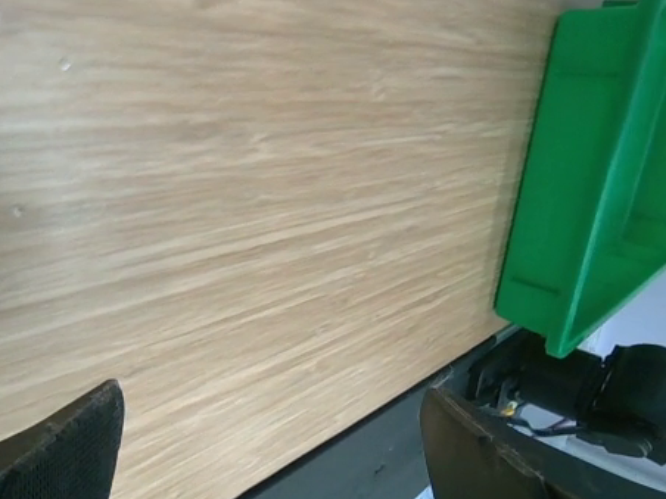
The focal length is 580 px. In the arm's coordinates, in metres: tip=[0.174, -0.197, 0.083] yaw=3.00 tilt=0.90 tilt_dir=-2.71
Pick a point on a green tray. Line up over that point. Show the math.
Green tray: pixel (640, 72)
Where the gripper would land: (112, 305)
Offset right in the picture ≈ 0.328 m
Offset up in the picture ≈ 0.069 m
Picture right, in the arm's axes = (cos(yaw), sin(yaw)) = (cos(3.00), sin(3.00)) = (-0.990, 0.141)
Picture up, in the arm's axes = (-sin(yaw), cos(yaw)) = (-0.141, -0.990)
Move = offset right × picture right + offset up × picture up = 0.328 × (-0.990, 0.141) + 0.069 × (-0.141, -0.990) = (-0.334, -0.022) m
Target = tip + move = (0.174, -0.197) + (-0.334, -0.022) = (-0.160, -0.219) m
Length of the move = √((-0.334)² + (-0.022)²) = 0.335 m
Lined up before moving (within 0.02 m)? 0.335 ≥ 0.02, so no
